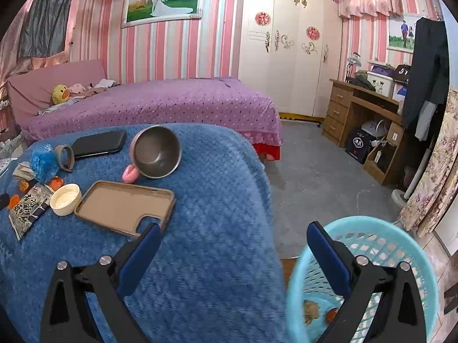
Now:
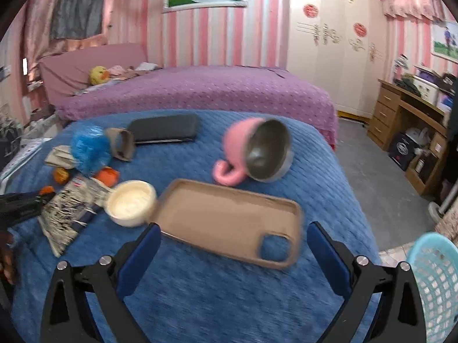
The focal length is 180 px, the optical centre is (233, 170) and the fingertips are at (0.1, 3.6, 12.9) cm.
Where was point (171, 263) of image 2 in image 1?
[83, 237]
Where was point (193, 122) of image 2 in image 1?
[121, 136]
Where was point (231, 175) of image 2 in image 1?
[130, 174]
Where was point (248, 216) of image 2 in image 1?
[136, 203]
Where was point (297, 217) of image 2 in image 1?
[171, 203]
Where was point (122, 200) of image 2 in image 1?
[60, 199]
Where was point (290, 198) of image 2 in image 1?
[170, 189]
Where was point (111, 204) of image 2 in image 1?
[52, 201]
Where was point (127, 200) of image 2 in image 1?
[64, 198]
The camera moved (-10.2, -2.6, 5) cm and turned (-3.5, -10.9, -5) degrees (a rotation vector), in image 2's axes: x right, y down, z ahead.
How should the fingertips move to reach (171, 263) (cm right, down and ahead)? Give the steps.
In image 1: (83, 237)
Lens distortion: too large to triangulate
Depth by eye ≈ 13.6 cm
Right of the camera ≈ -5.4 cm
Down from the camera ≈ 8.2 cm
From the fingertips = (right, down, depth) - fingertips = (-5.4, 8.2, 13.6) - (0.1, 3.6, 12.9) = (-5.5, 4.6, 0.7) cm
Would the fingertips close on that exact spot? no
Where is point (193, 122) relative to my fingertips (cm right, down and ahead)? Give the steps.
In image 1: (121, 136)
Lens distortion: too large to triangulate
Depth by eye ≈ 32.4 cm
Right of the camera ≈ -7.5 cm
Down from the camera ≈ -9.2 cm
From the fingertips = (right, down, depth) - fingertips = (-7.5, -9.2, 32.4) - (0.1, 3.6, 12.9) = (-7.6, -12.8, 19.5) cm
Would the fingertips close on that exact spot? no
